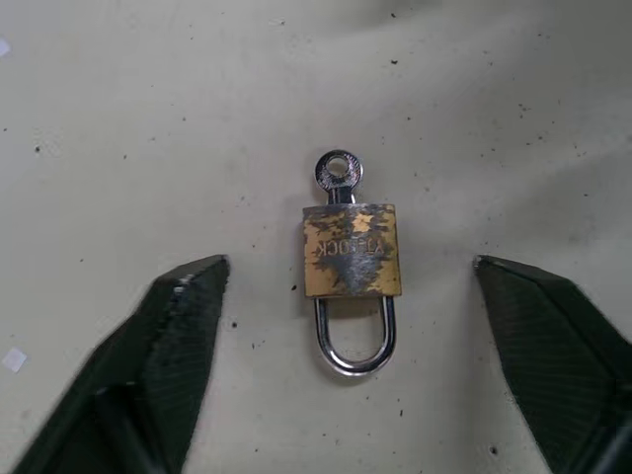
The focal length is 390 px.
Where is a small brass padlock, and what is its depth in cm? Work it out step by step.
Location: (352, 254)
Endpoints: (348, 152), (355, 376)
Span in pixels = √((355 - 348)² + (376 - 152)²) = 224 px
Physical span ≈ 5.8 cm
Distance = focal length × physical span / span in pixels = 390 × 5.8 / 224 = 10.1 cm
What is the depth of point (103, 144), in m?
0.115
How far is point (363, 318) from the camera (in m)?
0.097
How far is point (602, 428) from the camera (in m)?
0.059
